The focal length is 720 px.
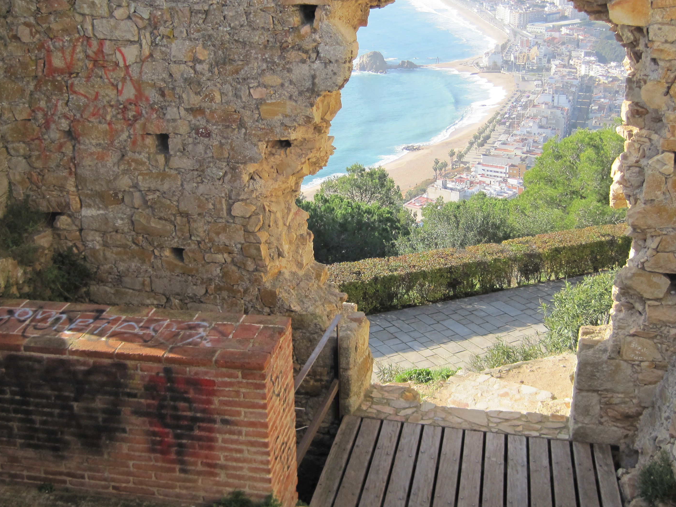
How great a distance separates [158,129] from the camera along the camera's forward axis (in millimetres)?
5204

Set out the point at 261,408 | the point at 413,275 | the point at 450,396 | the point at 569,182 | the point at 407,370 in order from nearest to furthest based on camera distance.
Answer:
the point at 261,408
the point at 450,396
the point at 407,370
the point at 413,275
the point at 569,182

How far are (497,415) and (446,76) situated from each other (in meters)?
46.1

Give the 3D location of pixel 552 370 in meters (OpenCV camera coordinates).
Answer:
(2.34, 1.27, 7.85)

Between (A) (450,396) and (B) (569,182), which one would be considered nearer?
(A) (450,396)

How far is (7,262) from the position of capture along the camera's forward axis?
5.31m

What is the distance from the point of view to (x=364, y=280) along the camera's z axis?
11.8 m

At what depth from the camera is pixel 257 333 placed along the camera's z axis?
3.89 metres

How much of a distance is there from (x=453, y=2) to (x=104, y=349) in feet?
230

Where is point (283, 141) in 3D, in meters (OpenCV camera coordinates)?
(-0.40, -0.81, 5.25)

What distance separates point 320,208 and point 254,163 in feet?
34.8

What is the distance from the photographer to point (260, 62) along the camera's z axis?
4.88 m

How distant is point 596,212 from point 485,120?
2476 centimetres

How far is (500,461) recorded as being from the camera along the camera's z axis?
5.22 m

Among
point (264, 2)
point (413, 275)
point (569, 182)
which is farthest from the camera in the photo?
point (569, 182)

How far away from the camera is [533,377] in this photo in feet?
25.3

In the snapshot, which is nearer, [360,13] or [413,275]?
[360,13]

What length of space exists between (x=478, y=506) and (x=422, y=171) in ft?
98.0

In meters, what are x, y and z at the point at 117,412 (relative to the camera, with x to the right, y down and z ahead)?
(-1.15, 0.83, 3.81)

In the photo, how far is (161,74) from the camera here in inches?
199

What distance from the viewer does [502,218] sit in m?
15.9

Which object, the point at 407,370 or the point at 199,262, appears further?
the point at 407,370

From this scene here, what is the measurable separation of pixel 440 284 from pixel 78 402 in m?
8.93
